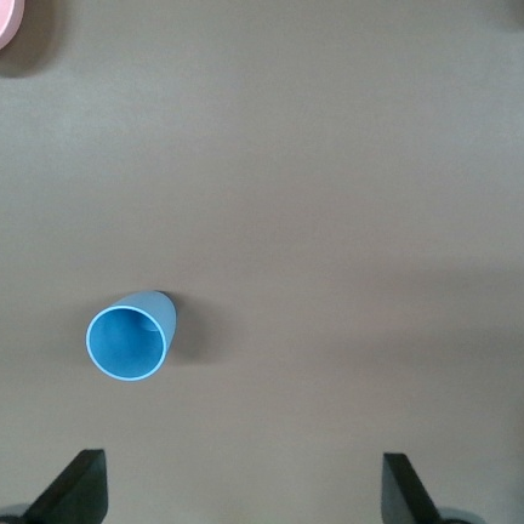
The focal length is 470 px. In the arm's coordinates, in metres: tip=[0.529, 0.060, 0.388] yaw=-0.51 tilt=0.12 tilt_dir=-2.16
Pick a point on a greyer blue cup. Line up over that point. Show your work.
Greyer blue cup: pixel (129, 336)
Going straight down, the gripper lands at: (269, 266)
Error right in the image ≈ -0.161 m
Error up in the image ≈ -0.074 m
Image right, in the arm's axes = (cos(yaw), sin(yaw)) = (cos(-0.51), sin(-0.51)) = (0.873, -0.488)
Image up, in the arm's axes = (-sin(yaw), cos(yaw)) = (0.488, 0.873)
Move = error right · image right + error up · image up = -0.161 · (0.873, -0.488) + (-0.074) · (0.488, 0.873) = (-0.177, 0.014) m
New position = tip + move = (0.529, 0.060) + (-0.177, 0.014) = (0.352, 0.074) m
Length of the move = √((-0.177)² + 0.014²) = 0.178 m
Lined up to begin with (within 0.02 m)? 0.178 ≥ 0.02, so no
